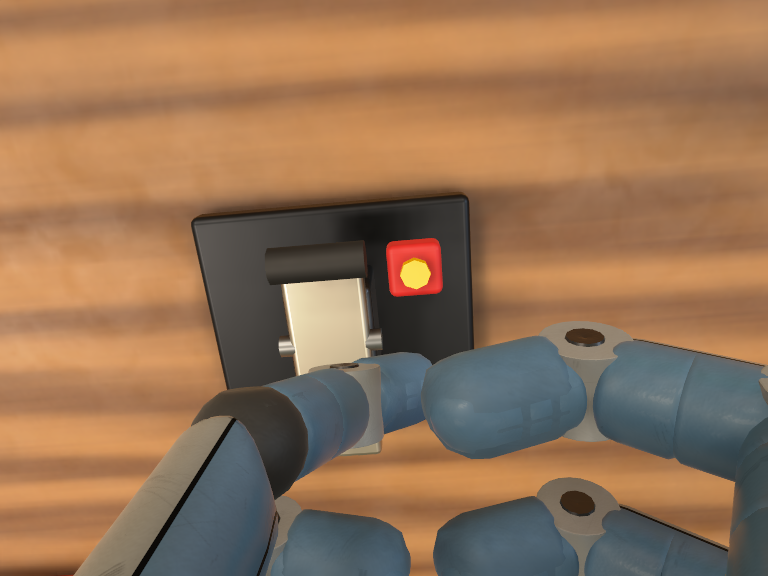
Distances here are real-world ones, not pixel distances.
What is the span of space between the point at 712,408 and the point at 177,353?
0.278m

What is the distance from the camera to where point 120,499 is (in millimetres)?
332

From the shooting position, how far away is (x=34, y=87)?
0.249 meters

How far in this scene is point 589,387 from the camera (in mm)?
86

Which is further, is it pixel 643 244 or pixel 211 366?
pixel 211 366

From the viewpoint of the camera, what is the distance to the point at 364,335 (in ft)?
0.742

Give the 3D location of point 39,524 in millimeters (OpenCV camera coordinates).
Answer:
(-229, 157, 340)

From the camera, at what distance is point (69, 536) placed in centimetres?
34.3

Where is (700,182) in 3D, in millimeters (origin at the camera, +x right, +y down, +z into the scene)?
(159, -53, 258)

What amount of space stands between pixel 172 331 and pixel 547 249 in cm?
21.2

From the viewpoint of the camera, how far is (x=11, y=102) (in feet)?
0.824

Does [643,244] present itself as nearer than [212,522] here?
No

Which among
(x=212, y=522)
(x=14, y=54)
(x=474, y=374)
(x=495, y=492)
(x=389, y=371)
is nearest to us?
(x=212, y=522)

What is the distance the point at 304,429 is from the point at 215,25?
22.2 centimetres

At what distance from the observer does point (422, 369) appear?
0.125 metres

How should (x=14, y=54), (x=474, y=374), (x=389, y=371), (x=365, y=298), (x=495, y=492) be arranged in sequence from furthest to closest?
(x=495, y=492) > (x=14, y=54) > (x=365, y=298) > (x=389, y=371) > (x=474, y=374)

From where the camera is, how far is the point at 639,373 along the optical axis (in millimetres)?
81

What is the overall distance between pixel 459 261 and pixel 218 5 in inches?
6.48

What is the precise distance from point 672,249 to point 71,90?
1.029 ft

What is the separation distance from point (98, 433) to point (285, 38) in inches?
10.05

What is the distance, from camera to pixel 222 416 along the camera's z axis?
75mm

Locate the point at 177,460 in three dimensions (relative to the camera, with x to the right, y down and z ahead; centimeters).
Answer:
(-2.7, 2.2, 6.6)

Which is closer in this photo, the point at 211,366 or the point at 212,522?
the point at 212,522
